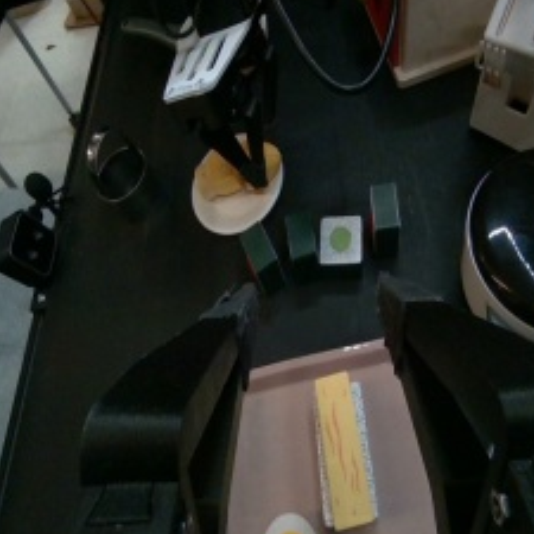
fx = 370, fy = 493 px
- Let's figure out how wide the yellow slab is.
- Maybe 3.3cm.
